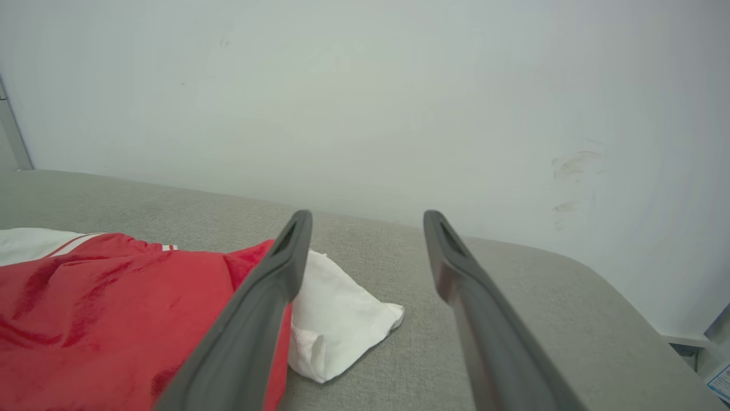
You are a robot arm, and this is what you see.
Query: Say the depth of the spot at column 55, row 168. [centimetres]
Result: 71.6 cm, roughly.
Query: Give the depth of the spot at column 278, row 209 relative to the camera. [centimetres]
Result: About 45.7 cm.
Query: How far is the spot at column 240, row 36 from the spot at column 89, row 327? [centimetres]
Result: I'd say 54.4 cm.
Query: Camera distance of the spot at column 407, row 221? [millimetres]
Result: 640 mm from the camera.
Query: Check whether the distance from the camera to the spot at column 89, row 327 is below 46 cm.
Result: yes
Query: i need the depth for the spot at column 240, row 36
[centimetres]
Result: That's 53.7 cm.
